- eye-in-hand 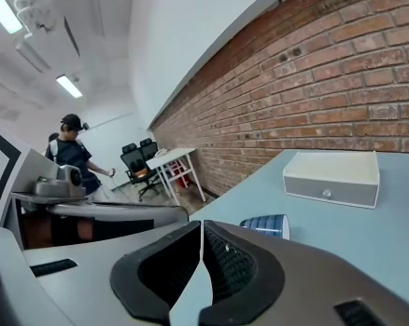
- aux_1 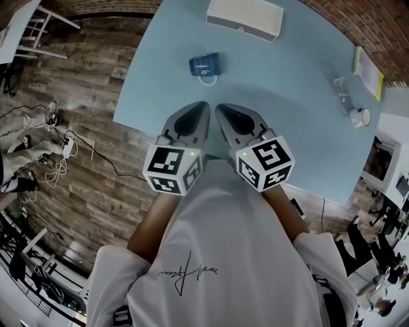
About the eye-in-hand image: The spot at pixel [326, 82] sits thirty-nine centimetres from the camera.
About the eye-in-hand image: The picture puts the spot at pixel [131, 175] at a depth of two hundred sixty-eight centimetres.
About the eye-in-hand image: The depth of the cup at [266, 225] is twenty-four centimetres.
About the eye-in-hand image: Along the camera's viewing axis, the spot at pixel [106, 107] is three hundred twenty-nine centimetres out.
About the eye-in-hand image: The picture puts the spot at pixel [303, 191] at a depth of thirty-four centimetres.
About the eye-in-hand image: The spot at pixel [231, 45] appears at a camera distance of sixty-four centimetres.
